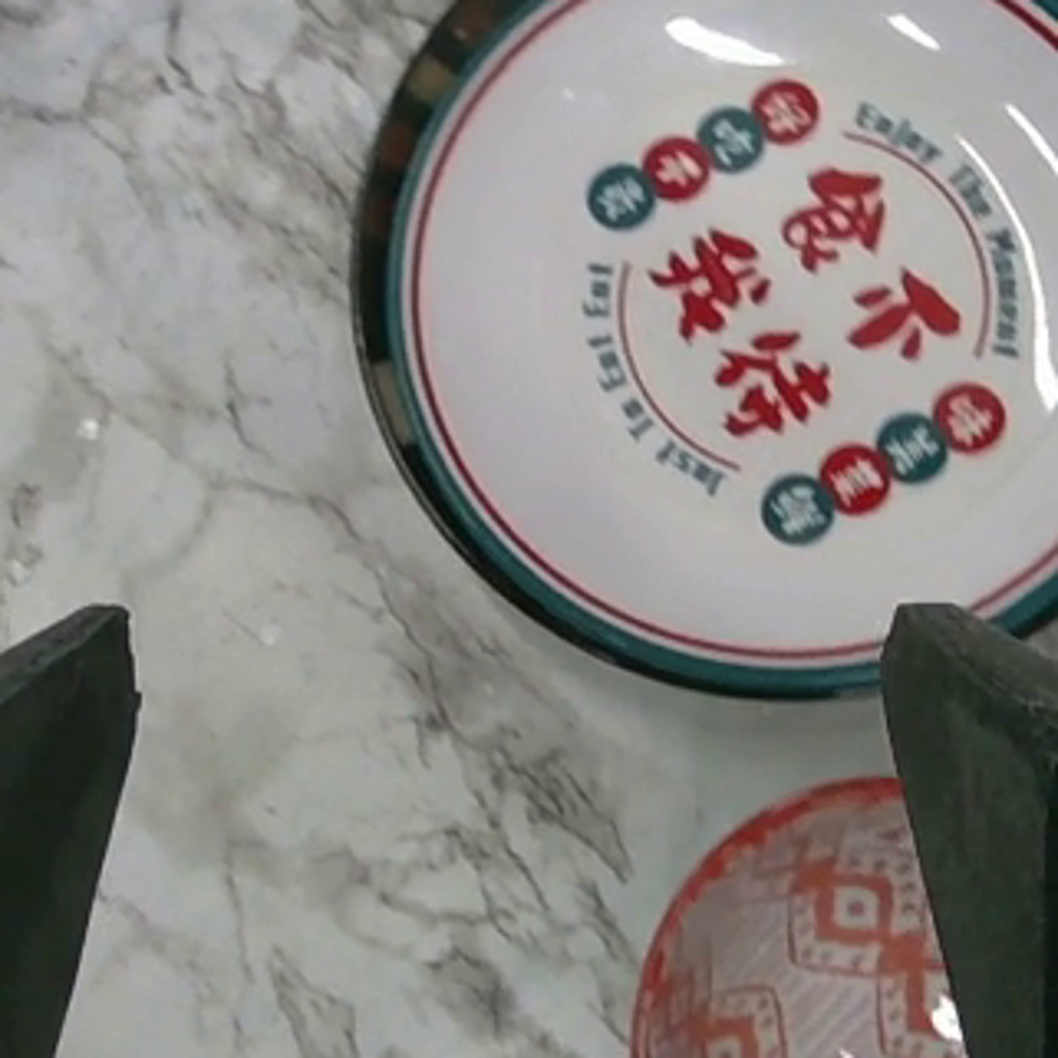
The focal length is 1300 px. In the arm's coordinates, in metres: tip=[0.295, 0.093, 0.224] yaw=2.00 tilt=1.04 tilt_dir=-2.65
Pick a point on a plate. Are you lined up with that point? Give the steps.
Plate: at (795, 262)
Where the gripper would land if lowered vertically: (601, 649)
Error right in the image ≈ 0.051 m
Error up in the image ≈ 0.100 m
Image right, in the arm's axes = (cos(yaw), sin(yaw)) = (cos(2.00), sin(2.00)) = (-0.416, 0.909)
Image up, in the arm's axes = (-sin(yaw), cos(yaw)) = (-0.909, -0.416)
Move = error right * image right + error up * image up = 0.051 * (-0.416, 0.909) + 0.100 * (-0.909, -0.416) = (-0.112, 0.005) m
Goal = tip + move = (0.295, 0.093) + (-0.112, 0.005) = (0.183, 0.098) m
Distance to move = sqrt((-0.112)^2 + 0.005^2) = 0.112 m
Lined up (within 0.02 m)? 0.112 >= 0.02, so no
